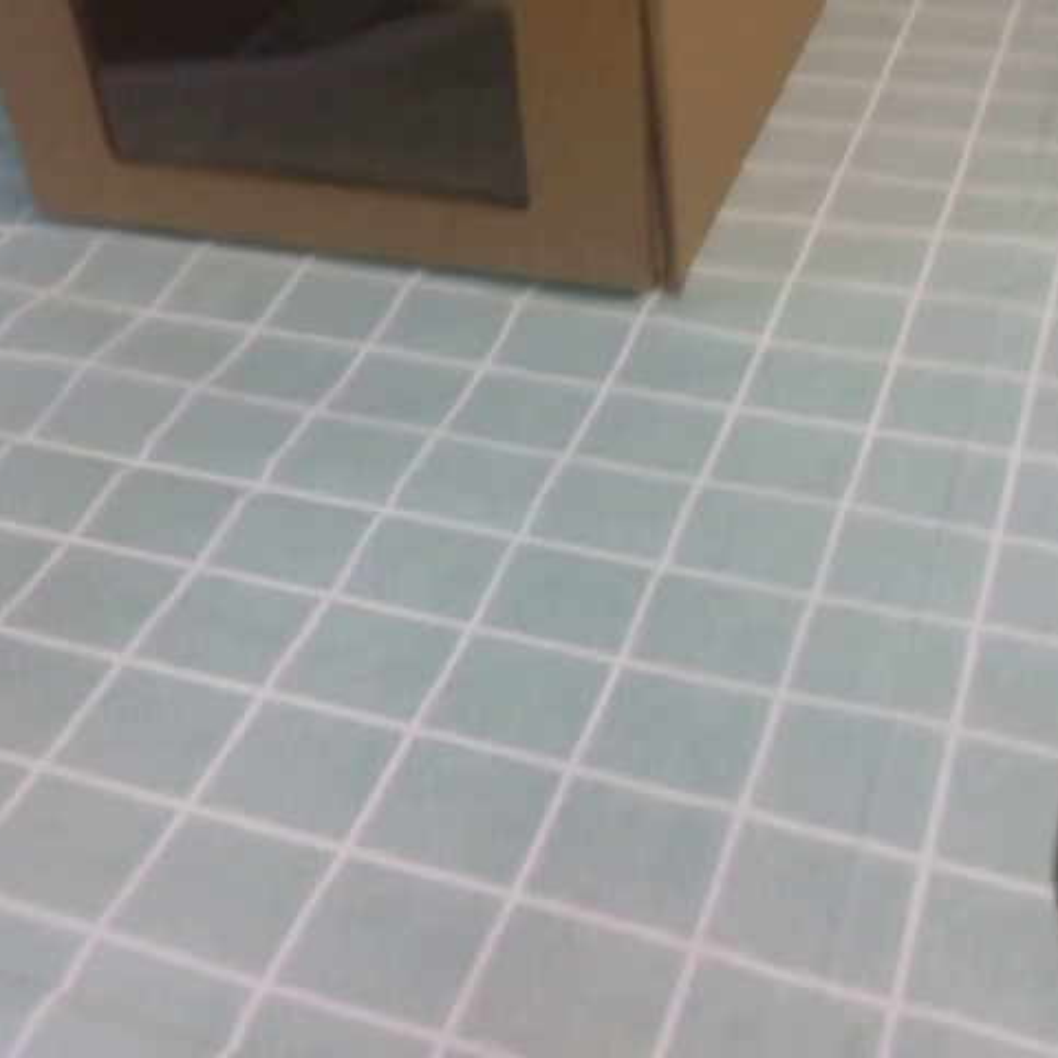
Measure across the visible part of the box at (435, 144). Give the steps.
Actual span ≈ 30.9 cm
Opposite edges: (20, 144), (750, 144)
Span in the image = 750 − 20 = 730 px
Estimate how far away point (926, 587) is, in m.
0.403
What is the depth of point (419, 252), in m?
0.540
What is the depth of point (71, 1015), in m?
0.322
